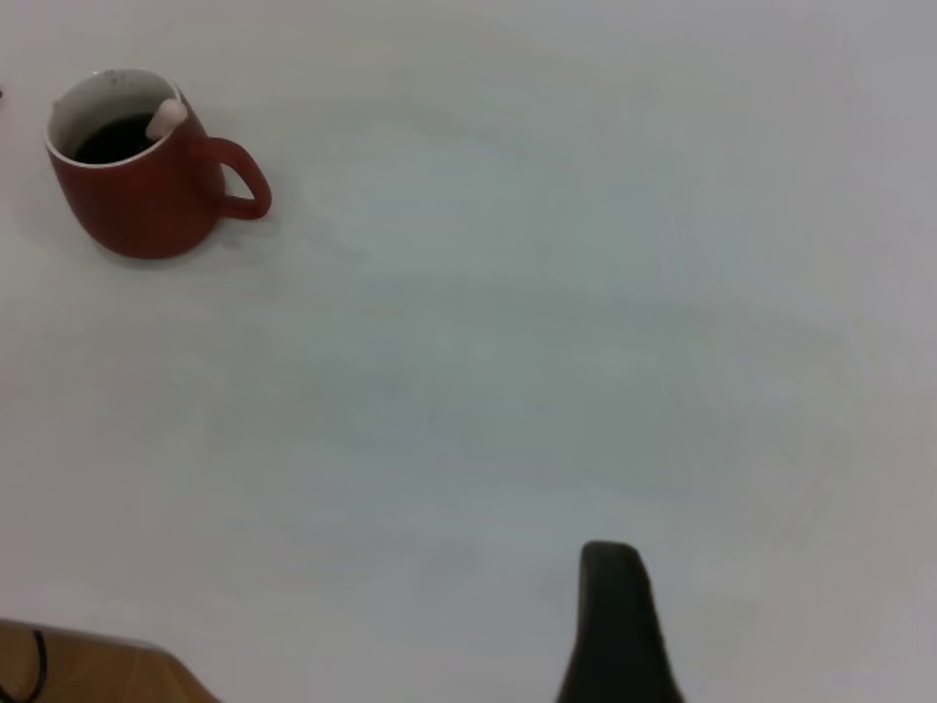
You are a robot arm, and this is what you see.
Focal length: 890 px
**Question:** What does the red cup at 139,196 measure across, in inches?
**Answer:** About 3.8 in

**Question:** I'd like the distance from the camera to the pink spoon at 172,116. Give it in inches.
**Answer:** About 20.6 in

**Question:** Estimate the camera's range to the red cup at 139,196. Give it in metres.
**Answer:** About 0.539 m

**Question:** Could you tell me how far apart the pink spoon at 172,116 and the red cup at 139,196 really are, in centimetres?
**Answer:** About 5.3 cm

